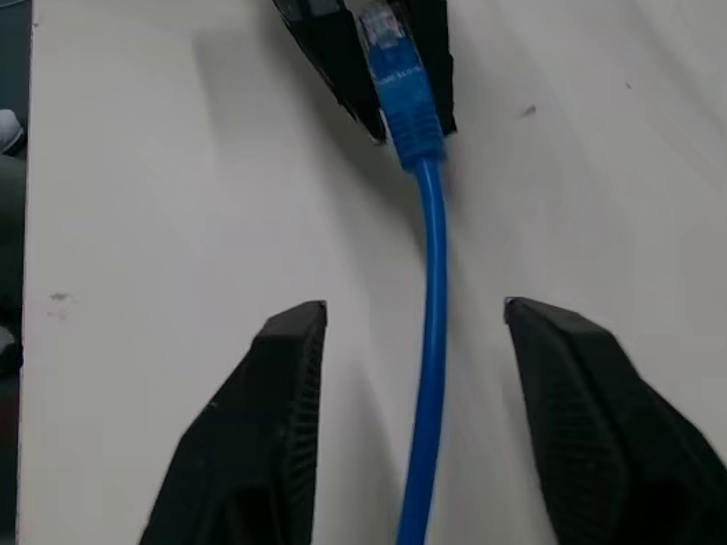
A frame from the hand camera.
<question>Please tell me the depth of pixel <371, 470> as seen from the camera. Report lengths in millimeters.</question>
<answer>137 millimeters</answer>
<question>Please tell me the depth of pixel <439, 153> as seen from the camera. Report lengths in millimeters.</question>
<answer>129 millimeters</answer>
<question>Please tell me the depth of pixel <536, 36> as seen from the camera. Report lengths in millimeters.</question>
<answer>201 millimeters</answer>
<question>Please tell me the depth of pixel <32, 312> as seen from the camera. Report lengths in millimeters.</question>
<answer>165 millimeters</answer>
